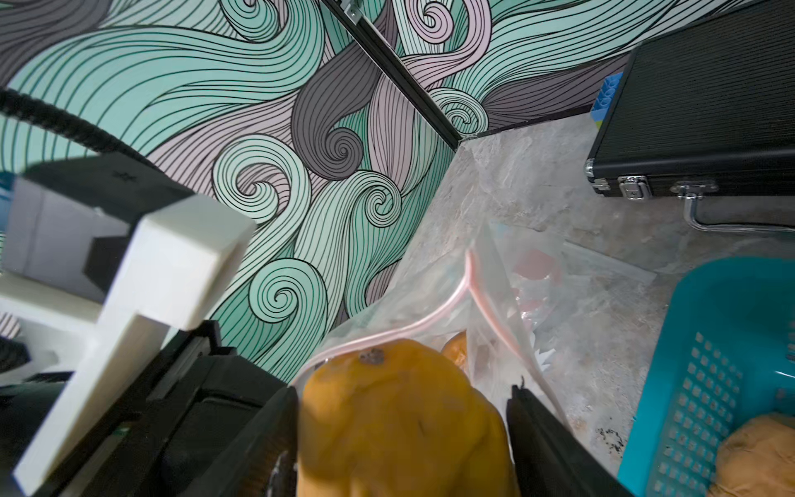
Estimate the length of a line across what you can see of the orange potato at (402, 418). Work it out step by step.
Physical size ≈ 5.8 cm
Edge pixels: (298, 418), (501, 418)
Size in the image = 501 - 298 = 203 px
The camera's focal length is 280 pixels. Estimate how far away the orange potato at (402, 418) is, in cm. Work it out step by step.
Depth = focal length · physical size / size in the image = 280 · 5.8 / 203 = 8.0 cm
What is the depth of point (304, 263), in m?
0.620
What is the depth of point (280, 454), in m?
0.083
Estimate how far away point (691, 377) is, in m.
0.195
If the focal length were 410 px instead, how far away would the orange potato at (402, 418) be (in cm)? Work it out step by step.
Depth = focal length · physical size / size in the image = 410 · 5.8 / 203 = 11.7 cm
